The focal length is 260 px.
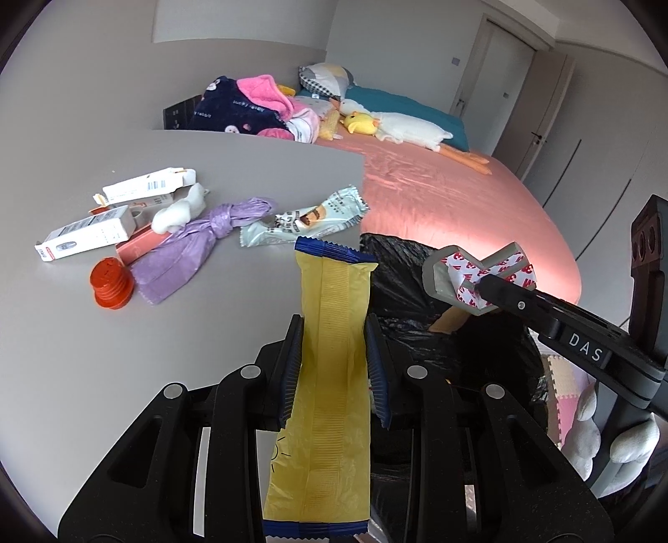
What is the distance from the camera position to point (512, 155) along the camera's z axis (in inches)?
91.06

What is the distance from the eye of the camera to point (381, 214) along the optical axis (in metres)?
0.884

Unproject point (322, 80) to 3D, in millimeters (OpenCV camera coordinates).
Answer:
(-91, -1306, 1485)

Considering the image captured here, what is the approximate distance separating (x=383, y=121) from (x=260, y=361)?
1.664 m

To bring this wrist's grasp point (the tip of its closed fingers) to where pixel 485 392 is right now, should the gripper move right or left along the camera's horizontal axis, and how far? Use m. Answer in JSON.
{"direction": "right", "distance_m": 0.047}

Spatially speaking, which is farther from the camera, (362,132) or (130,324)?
(362,132)

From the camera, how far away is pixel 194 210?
223mm

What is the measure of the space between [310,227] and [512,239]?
1.097 meters

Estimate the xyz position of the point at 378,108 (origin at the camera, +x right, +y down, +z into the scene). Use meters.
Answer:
(0.302, -1.089, 1.541)

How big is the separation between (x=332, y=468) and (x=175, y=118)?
0.739 metres

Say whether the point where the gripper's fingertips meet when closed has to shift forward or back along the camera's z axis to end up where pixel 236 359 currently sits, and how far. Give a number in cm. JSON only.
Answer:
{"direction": "forward", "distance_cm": 4.0}

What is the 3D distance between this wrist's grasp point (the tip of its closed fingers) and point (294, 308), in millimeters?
89

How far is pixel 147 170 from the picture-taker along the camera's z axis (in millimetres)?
311

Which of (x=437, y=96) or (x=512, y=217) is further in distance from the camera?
(x=437, y=96)

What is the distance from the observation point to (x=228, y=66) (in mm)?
626

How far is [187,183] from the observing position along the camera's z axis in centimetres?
25.5

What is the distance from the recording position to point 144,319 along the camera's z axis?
169 mm

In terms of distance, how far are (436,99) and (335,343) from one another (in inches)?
127.45

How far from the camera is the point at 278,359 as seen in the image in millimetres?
85

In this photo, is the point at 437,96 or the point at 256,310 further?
the point at 437,96

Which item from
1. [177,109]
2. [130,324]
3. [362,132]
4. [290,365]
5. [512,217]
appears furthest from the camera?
[362,132]

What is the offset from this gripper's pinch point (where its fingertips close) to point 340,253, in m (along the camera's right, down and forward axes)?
(0.003, -0.041, 0.008)

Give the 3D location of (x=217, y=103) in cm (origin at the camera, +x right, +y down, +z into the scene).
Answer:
(-29.7, -40.8, 50.8)

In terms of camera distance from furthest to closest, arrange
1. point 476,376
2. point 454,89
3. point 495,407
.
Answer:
point 454,89, point 476,376, point 495,407

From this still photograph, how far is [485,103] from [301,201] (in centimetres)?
447.2

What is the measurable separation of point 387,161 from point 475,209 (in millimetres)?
487

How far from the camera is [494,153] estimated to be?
2.744 m
